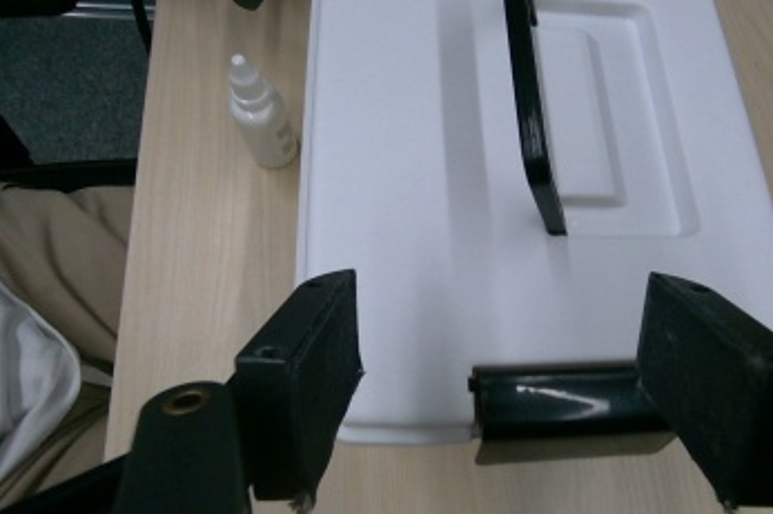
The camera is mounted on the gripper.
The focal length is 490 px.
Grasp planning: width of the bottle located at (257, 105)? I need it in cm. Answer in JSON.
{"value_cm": 2.8}
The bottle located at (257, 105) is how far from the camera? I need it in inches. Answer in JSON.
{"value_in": 10.7}
